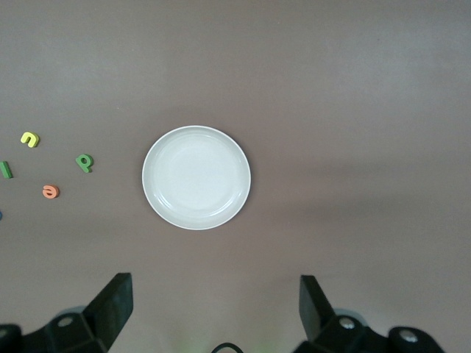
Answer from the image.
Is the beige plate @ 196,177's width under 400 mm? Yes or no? Yes.
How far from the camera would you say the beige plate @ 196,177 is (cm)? 54.3 cm.
